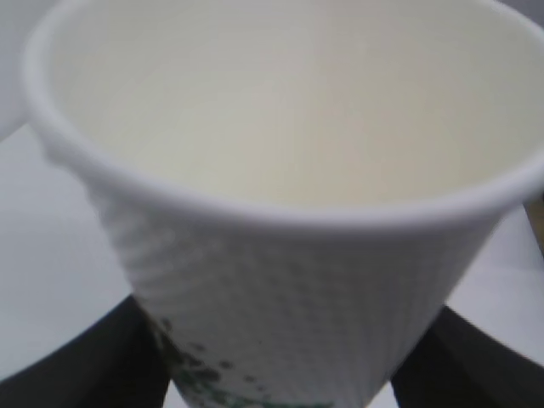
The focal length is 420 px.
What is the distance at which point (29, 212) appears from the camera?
398 millimetres

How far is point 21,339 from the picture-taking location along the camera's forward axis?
292 millimetres

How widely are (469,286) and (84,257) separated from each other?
0.31 metres

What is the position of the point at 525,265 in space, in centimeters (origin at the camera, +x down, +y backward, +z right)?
(6.0, -33.9, 20.3)

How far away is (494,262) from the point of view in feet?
1.12

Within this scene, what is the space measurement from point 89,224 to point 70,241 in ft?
0.08

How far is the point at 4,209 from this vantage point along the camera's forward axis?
0.40 m

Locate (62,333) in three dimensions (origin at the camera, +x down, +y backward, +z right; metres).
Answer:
(0.100, -0.296, -0.147)

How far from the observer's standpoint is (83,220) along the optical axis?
389 mm

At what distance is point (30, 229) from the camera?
1.249 feet

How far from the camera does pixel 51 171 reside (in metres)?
0.45

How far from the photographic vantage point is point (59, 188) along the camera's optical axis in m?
0.43

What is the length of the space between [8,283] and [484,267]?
378mm

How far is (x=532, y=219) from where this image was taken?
377 mm

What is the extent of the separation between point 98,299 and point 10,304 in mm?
64

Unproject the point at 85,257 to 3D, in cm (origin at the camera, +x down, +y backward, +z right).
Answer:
(5.6, -35.2, -15.6)

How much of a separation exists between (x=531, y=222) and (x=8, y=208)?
1.590ft

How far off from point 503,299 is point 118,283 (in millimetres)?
293
